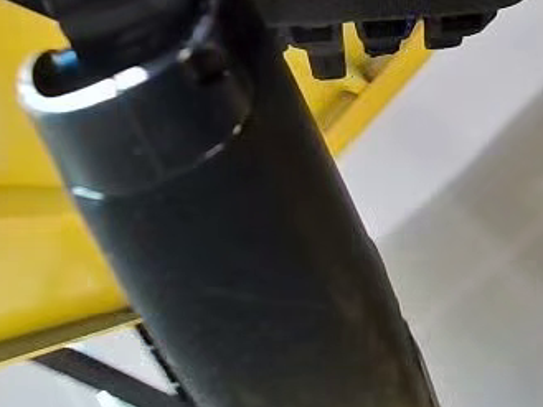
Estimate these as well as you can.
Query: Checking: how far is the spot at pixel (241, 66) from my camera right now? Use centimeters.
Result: 5.6 centimetres
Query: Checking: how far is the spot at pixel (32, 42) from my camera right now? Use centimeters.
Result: 25.3 centimetres
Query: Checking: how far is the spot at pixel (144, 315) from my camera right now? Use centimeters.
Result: 6.9 centimetres
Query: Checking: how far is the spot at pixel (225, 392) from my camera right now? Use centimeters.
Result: 7.3 centimetres
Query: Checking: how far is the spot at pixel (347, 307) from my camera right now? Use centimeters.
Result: 6.8 centimetres
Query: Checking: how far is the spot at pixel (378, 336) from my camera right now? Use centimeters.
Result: 7.1 centimetres
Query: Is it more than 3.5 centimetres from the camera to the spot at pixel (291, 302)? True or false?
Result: true
